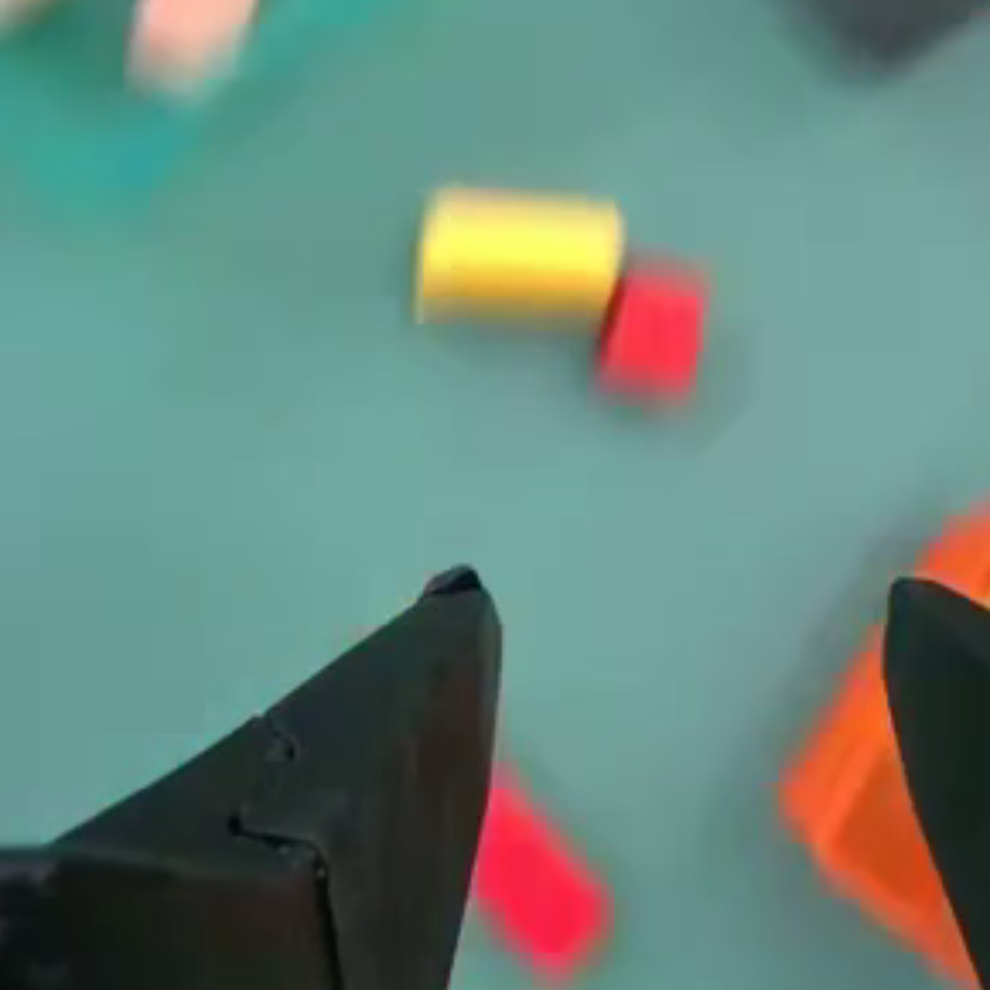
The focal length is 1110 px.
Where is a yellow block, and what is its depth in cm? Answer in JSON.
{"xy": [524, 250], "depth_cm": 35.1}
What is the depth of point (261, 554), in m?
0.338
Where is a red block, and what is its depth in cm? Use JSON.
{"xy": [544, 902], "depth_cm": 33.9}
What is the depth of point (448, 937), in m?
0.087
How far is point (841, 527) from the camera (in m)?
0.408
